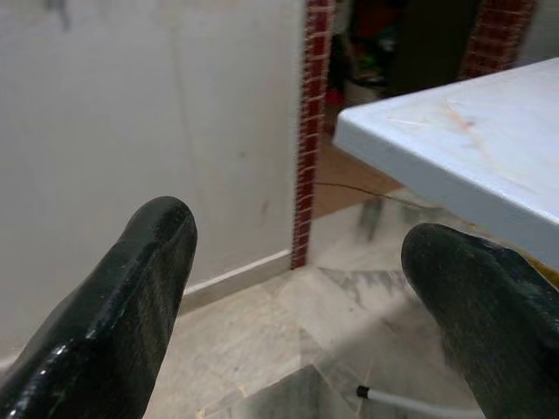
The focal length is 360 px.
Can you tell me which is farther away, the point at x=340, y=300 or the point at x=169, y=97?
Answer:
point at x=340, y=300
How far do you reckon the point at x=282, y=307 is from the point at x=340, y=300, in millimeters? Number only.
Answer:
177
please estimate depth for the point at x=268, y=279
Answer in millimeters. Number only.
Answer:
1131
